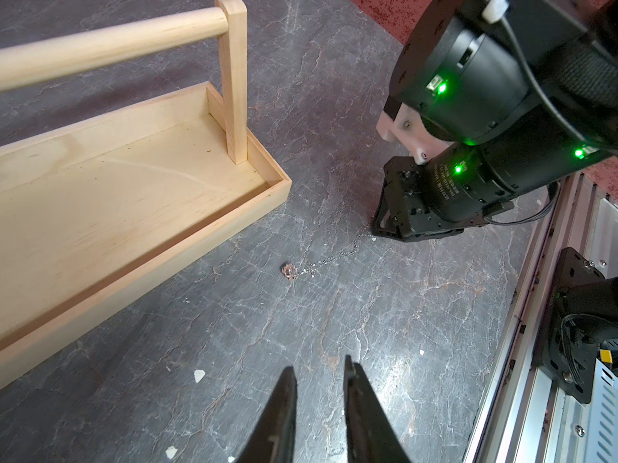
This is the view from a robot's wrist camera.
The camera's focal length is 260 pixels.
Looking at pixel <167, 238> and pixel <616, 356>, what sits nearer the lens is pixel <167, 238>.
The small pendant at <289, 271> sits 27.5 cm from the camera.
The distance from the camera to pixel <556, 425> is 27.1 cm.
